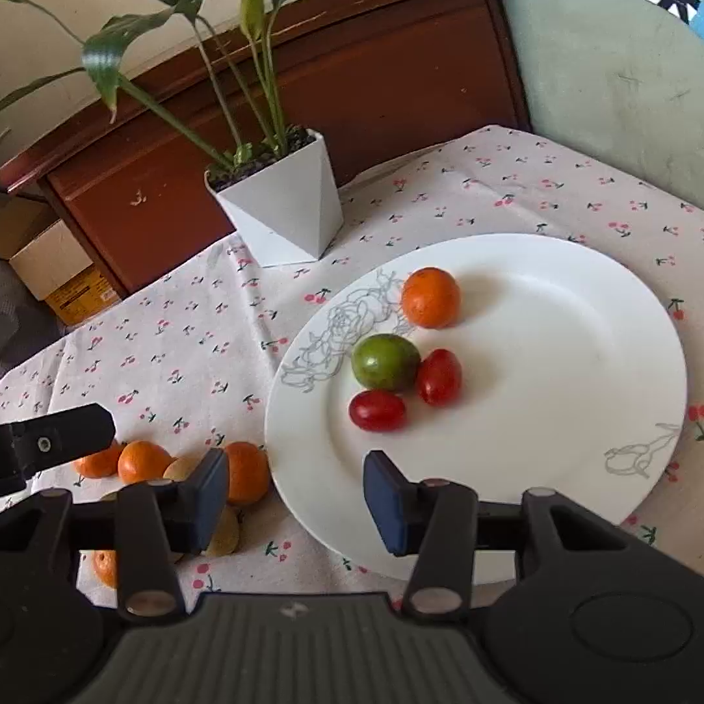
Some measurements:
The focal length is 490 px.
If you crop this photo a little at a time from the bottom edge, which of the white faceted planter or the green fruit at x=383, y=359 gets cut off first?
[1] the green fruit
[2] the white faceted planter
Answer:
[1] the green fruit
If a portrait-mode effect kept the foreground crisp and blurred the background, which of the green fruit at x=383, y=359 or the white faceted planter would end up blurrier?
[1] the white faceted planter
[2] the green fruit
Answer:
[1] the white faceted planter
